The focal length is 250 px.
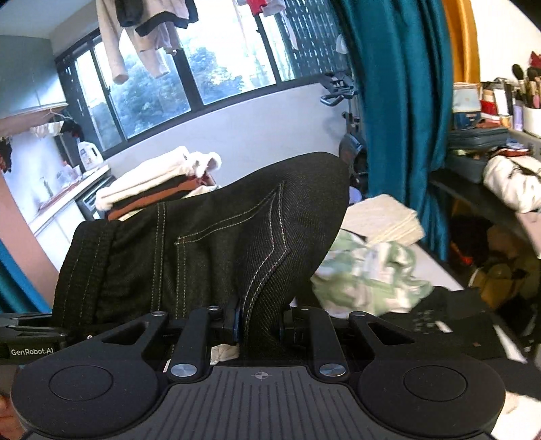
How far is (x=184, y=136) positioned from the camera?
6.236 ft

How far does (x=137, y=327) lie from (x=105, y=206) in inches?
36.63

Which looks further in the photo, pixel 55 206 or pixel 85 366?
pixel 55 206

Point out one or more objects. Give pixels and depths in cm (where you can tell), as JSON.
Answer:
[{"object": "crumpled green-and-white garment", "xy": [369, 281]}, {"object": "teal curtain", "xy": [399, 102], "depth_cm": 53.0}]

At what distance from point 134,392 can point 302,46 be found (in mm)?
2432

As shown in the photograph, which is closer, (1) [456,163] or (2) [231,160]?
(1) [456,163]

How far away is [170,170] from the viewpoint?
796mm

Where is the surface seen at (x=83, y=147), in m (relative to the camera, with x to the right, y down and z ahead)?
(-1.643, -0.794, 1.830)

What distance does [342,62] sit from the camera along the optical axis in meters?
1.813

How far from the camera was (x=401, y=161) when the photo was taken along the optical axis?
65.7 centimetres

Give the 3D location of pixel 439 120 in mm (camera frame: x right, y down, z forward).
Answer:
(527, -324, 532)

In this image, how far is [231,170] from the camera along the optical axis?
6.898 ft

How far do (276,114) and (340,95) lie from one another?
628mm

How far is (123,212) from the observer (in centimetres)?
84.3

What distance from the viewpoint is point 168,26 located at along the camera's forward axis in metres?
1.291

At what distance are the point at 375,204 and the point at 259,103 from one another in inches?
57.60

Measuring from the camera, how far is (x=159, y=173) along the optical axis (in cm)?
80.1

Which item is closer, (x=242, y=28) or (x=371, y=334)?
(x=371, y=334)
